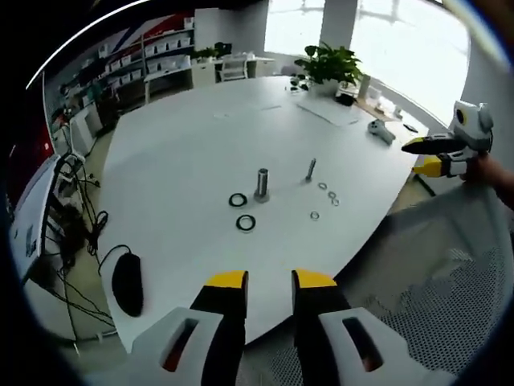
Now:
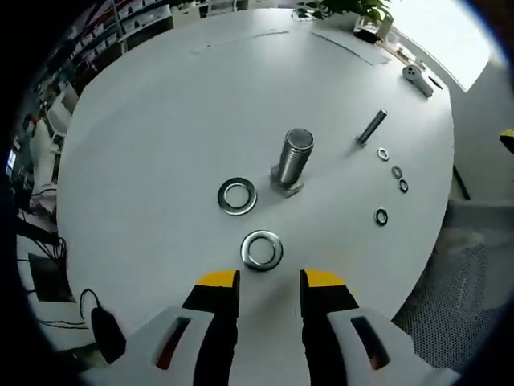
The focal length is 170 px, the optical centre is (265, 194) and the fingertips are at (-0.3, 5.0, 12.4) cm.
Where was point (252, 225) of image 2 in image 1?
[242, 212]
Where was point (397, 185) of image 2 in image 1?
[331, 201]
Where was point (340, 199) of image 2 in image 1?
[289, 205]
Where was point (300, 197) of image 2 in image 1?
[268, 203]
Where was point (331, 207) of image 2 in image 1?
[283, 208]
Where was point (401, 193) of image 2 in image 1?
[333, 206]
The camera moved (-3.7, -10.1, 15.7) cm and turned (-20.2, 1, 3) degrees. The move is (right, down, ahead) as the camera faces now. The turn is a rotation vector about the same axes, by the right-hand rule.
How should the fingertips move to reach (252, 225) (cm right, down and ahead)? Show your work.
In image 1: (242, 212)
Lens distortion: small
Corrected for the turn = (242, 212) rotated by (20.2, -1, -3) degrees = (238, 152)
Parallax in y = 152 - 225 = -73 px
Pixels from centre = 152 - 194 = -42 px
Depth = (focal length × move down - pixels from centre × move ahead) / parallax = (170 × (-10.1) - (-42) × 15.7) / (-73) = (-1717 - (-659.4)) / (-73) = -1057.6 / (-73) = 14.5 cm
Right of the camera = (x - centre x) × depth / focal length = (252 - 265) × 14.5 / 170 = -1.1 cm
Down from the camera = (y - centre y) × depth / focal length = (225 - 194) × 14.5 / 170 = 2.6 cm
From the fingertips = (right, down, depth) - fingertips = (-1.1, 2.6, 14.5) - (-0.3, 5.0, 12.4) = (-0.8, -2.4, 2.1) cm
Between the fingers? no
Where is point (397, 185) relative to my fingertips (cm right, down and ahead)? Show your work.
In image 1: (331, 201)
Lens distortion: too large to triangulate
Depth by eye ≈ 16.9 cm
Right of the camera ≈ 17.0 cm
Down from the camera ≈ -1.2 cm
From the fingertips = (right, down, depth) - fingertips = (17.0, -1.2, 16.9) - (-0.3, 5.0, 12.4) = (17.3, -6.2, 4.5) cm
Between the fingers? no
